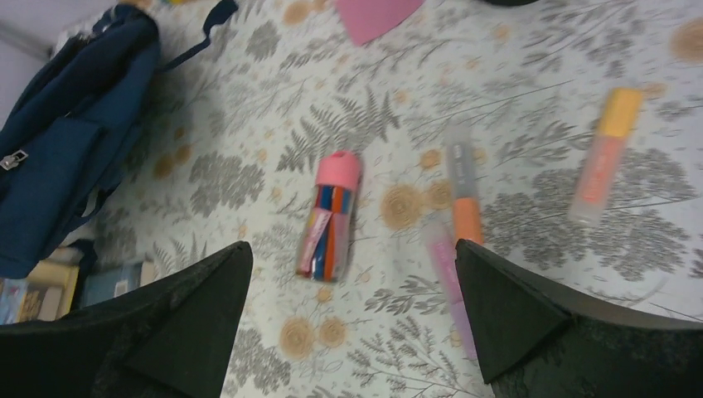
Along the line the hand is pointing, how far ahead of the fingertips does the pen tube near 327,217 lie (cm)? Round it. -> 13
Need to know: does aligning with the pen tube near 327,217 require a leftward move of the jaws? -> yep
